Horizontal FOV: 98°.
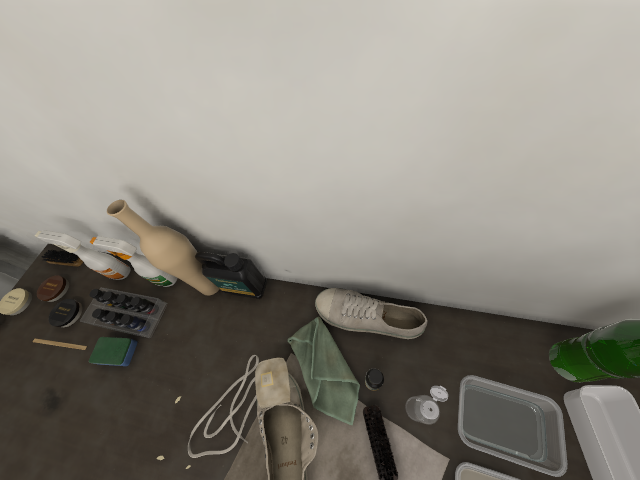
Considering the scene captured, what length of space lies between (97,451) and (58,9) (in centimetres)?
83.6

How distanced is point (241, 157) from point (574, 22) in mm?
350

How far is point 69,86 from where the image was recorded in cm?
34.4

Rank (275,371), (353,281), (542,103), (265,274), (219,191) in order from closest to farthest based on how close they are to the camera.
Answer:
1. (542,103)
2. (219,191)
3. (275,371)
4. (353,281)
5. (265,274)

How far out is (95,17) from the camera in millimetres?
264

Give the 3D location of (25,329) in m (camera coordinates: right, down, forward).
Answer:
(-0.867, 0.264, 0.819)

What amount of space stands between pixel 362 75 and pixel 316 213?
24.2cm

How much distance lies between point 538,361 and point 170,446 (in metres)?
0.84

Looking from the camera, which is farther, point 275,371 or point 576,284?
point 275,371

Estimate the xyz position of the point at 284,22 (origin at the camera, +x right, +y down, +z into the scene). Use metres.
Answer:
(-0.030, -0.183, 0.234)

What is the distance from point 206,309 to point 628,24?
0.86 meters

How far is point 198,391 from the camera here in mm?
674

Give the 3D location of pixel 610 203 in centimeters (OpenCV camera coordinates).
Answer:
(33.9, -4.3, 32.4)

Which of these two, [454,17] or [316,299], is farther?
[316,299]

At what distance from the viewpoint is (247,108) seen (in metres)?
0.32

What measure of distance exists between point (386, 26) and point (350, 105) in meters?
0.07

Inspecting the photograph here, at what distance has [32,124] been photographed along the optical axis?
1.390 ft

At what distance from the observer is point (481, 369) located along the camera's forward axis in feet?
2.05

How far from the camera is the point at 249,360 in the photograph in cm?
69.3

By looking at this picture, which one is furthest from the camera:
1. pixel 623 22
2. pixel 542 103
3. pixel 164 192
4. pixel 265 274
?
pixel 265 274

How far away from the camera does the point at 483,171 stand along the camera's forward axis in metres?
0.32

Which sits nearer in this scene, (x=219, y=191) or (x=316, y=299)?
(x=219, y=191)

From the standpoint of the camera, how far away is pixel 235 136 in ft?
1.17
